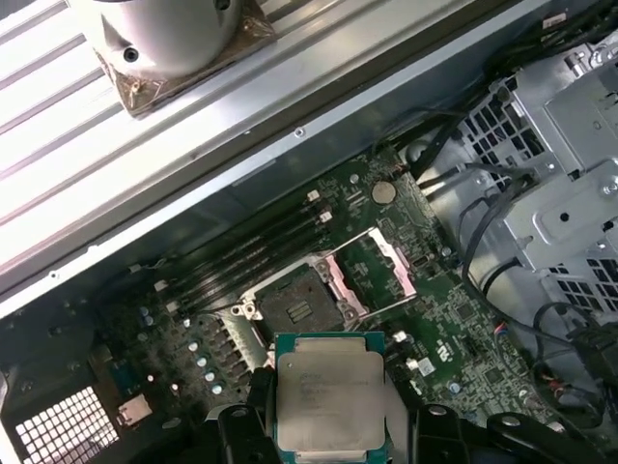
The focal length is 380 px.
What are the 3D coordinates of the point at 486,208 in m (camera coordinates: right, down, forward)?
(0.162, -0.025, 0.345)

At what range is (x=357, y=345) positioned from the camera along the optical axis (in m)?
0.159

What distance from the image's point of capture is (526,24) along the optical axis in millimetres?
246

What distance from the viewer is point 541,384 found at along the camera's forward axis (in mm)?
313

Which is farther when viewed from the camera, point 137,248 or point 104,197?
point 104,197

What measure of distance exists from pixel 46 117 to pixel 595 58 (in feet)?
1.487

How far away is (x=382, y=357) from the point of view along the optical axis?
0.516 ft

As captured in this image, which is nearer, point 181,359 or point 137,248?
point 137,248

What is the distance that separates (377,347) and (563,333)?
10.56 inches

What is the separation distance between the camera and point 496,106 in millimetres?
280

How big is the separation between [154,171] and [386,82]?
0.255 m

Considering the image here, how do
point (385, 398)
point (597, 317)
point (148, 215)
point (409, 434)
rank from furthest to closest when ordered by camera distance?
point (597, 317) > point (148, 215) > point (385, 398) > point (409, 434)

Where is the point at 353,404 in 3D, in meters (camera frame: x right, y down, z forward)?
(0.019, 0.067, 0.151)

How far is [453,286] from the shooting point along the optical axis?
32.7 centimetres

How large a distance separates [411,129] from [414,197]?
0.219ft

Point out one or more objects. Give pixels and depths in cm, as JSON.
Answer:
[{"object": "cpu cover", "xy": [379, 269], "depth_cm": 32.9}]

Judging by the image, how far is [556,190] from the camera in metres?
0.249

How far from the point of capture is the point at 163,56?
0.329 metres
